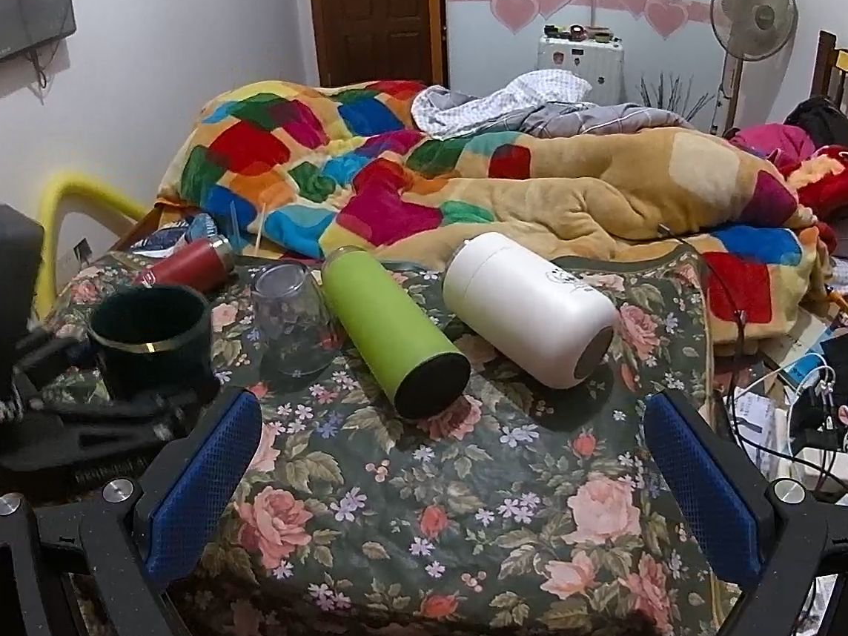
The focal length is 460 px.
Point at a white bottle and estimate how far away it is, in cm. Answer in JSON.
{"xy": [551, 322], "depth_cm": 32.2}
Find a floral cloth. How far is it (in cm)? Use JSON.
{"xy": [489, 566], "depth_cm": 24.8}
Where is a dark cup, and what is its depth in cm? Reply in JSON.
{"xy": [143, 352], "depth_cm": 17.4}
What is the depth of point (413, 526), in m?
0.28
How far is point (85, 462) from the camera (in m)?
0.12
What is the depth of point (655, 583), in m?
0.23
